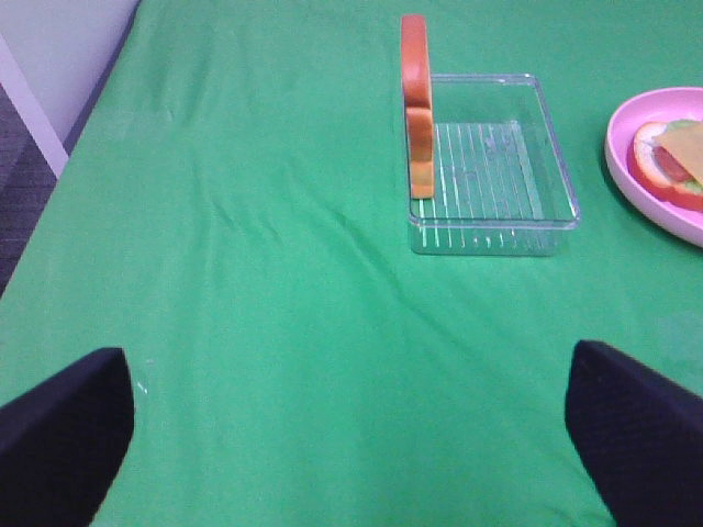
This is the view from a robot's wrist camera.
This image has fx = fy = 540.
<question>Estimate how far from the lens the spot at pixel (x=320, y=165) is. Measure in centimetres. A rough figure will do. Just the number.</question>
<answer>53</answer>
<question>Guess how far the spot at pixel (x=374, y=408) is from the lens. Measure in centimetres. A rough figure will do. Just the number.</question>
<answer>37</answer>
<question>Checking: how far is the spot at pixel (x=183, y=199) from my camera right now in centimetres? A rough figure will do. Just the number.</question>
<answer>50</answer>
